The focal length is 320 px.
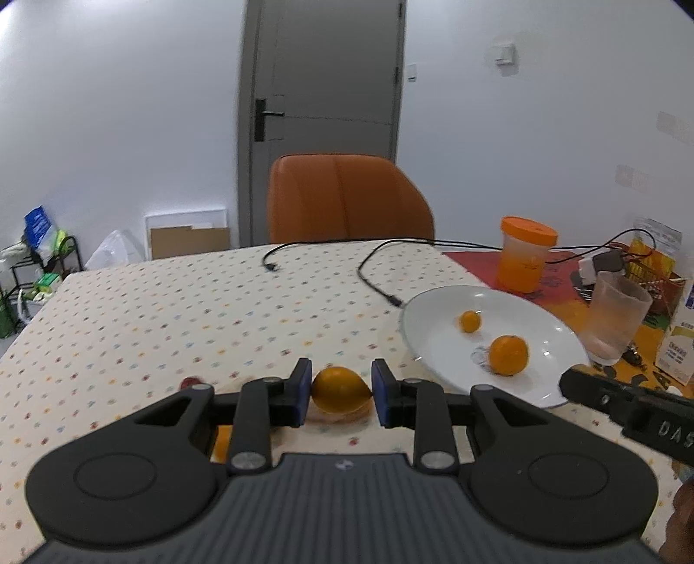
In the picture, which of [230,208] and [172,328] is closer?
[172,328]

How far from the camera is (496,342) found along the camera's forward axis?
0.285 meters

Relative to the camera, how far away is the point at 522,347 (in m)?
0.275

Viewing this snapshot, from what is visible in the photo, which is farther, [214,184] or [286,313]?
[214,184]

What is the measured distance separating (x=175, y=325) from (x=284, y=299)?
13.9 centimetres

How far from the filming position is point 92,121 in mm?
1102

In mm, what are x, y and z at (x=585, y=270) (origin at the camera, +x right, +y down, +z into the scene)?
(484, -39, 517)

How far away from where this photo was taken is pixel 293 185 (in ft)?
2.078

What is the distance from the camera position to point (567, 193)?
0.754 metres

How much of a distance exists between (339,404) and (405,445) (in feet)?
0.388

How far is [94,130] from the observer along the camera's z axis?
3.712 ft

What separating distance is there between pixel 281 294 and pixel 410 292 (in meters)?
0.173

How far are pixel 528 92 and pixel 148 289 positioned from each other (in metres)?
1.164

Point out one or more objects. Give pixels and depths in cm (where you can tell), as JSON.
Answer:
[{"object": "orange chair", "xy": [347, 200], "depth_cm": 76.4}, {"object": "yellow-orange lemon", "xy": [341, 389], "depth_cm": 13.2}, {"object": "white plate", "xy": [438, 360]}, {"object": "small kumquat", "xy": [470, 321], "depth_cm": 34.0}, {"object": "red fruit", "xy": [189, 382]}]

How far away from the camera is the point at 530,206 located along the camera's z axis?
35.76 inches

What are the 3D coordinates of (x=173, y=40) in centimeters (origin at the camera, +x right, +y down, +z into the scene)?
(-85.0, -124.2, 107.4)

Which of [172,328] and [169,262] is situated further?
[169,262]

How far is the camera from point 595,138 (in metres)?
0.606
